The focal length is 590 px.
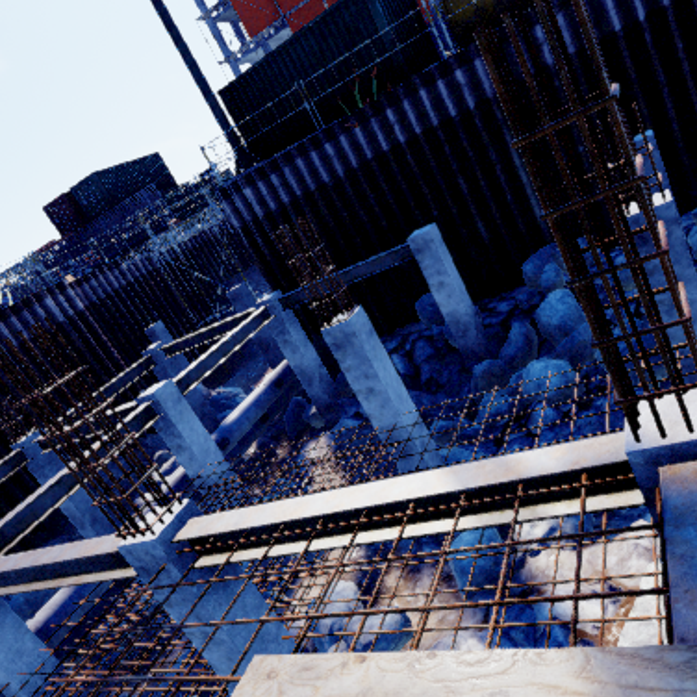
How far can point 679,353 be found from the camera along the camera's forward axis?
314 inches

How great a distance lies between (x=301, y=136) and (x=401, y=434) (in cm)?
1138

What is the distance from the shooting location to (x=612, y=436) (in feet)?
12.8

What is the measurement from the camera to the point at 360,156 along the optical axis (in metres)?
16.3

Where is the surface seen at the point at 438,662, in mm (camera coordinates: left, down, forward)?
(-463, 1591, 2943)

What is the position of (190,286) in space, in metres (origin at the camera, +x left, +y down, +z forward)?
(8.64, -3.41, 33.57)

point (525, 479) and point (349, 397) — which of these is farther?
point (349, 397)

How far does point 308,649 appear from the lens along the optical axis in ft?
33.8

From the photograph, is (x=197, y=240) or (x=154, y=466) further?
(x=197, y=240)

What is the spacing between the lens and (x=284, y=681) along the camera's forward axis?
11.1 feet

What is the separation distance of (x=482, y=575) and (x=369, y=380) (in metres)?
3.62

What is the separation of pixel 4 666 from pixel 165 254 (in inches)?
1028

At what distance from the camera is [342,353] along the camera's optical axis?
401 inches

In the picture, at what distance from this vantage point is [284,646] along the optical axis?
22.1 feet

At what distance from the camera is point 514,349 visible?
1385cm

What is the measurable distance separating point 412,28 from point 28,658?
16.9m

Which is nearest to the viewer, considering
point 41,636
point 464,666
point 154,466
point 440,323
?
point 464,666

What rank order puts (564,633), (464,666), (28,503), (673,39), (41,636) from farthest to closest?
(673,39)
(41,636)
(28,503)
(564,633)
(464,666)

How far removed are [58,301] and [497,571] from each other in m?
19.4

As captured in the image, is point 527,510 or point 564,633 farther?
point 564,633

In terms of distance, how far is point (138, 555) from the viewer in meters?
6.05

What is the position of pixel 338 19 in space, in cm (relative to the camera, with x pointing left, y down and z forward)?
(21, -869, 1593)

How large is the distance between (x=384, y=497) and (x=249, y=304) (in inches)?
767
